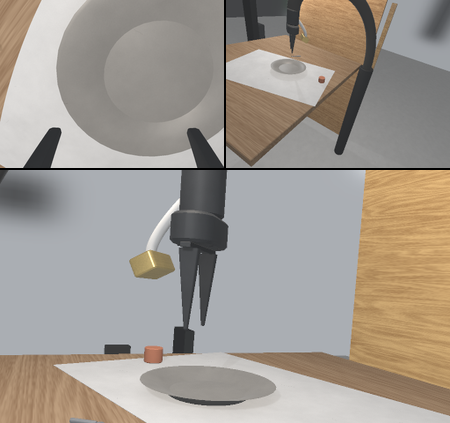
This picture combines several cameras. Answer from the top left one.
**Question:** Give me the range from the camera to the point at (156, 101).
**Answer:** 16.7cm

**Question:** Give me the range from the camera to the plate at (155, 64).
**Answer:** 15.0cm

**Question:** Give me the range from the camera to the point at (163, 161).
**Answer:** 21.3cm

